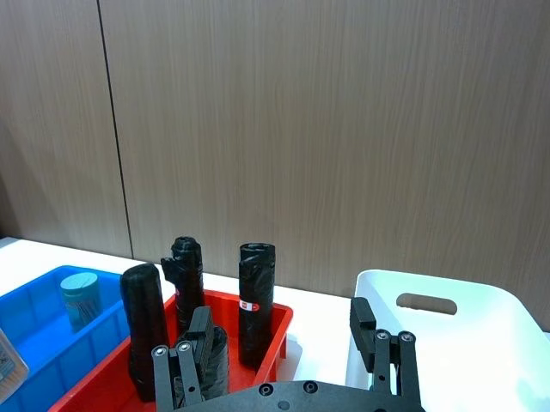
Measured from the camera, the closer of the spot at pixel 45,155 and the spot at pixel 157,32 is the spot at pixel 157,32.
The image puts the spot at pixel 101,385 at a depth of 36 cm.
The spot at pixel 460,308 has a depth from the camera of 45 cm.
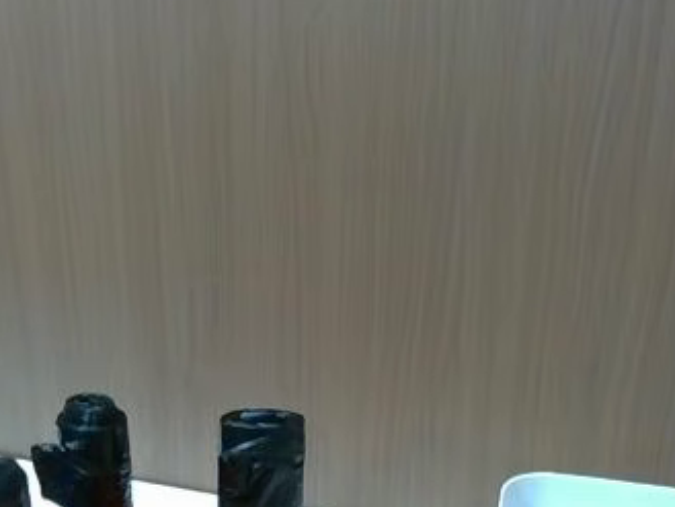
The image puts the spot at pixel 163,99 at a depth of 60 cm.
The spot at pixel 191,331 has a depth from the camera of 63 cm.
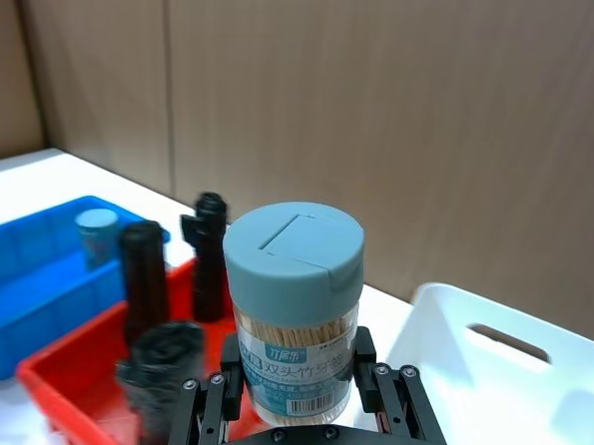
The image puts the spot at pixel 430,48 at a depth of 43 cm.
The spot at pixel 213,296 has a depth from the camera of 46 cm.
